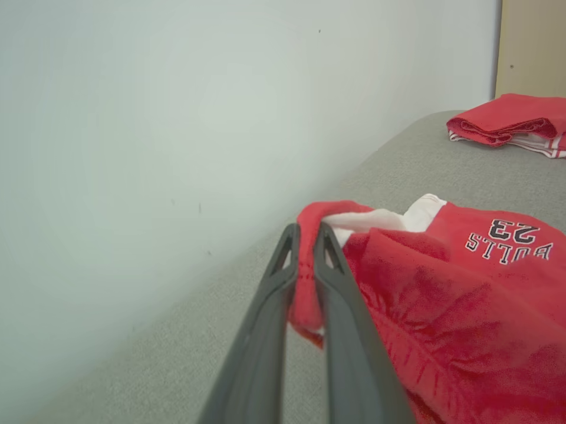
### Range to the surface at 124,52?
38.5 centimetres.

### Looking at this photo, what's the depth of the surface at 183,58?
42.8 centimetres.

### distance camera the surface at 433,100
84.2 centimetres.

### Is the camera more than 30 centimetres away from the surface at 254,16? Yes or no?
Yes.

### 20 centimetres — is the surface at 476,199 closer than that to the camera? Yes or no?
No.

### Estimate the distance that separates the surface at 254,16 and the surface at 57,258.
47.9 centimetres.

